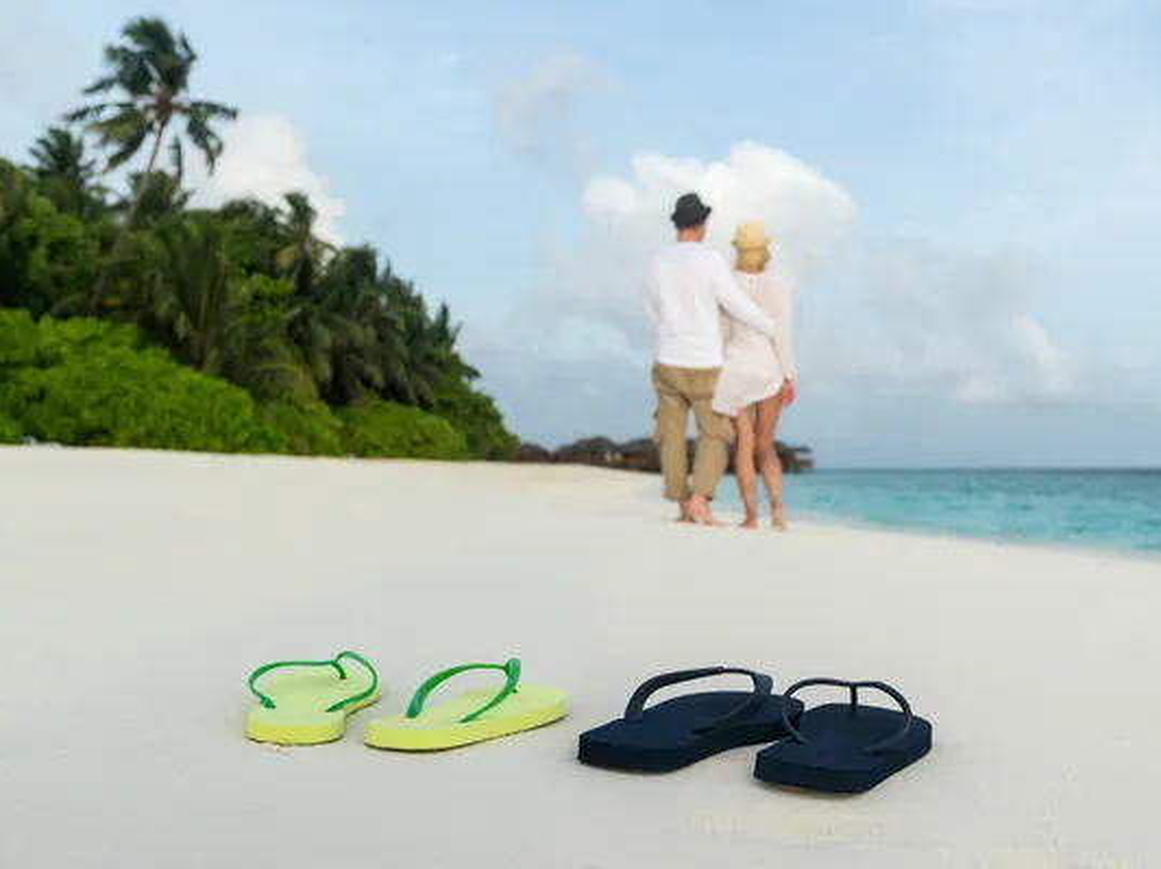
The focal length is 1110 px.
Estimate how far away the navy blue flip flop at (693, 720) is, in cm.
187.3
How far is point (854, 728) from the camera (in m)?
1.750
